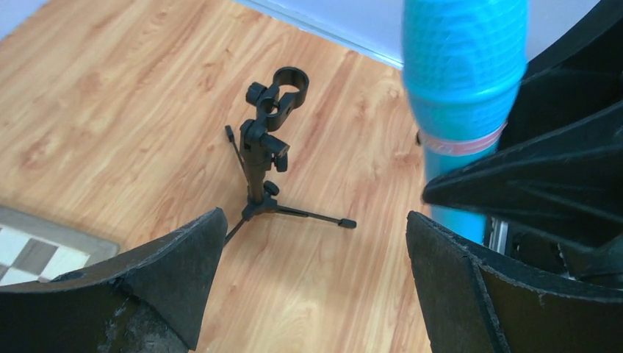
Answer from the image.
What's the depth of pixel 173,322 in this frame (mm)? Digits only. 96
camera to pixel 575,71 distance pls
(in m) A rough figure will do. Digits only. 0.13
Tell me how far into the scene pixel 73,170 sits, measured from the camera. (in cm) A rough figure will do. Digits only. 38
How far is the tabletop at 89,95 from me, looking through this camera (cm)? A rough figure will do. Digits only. 43
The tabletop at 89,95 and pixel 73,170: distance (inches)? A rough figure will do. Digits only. 4
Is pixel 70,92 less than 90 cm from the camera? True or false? True
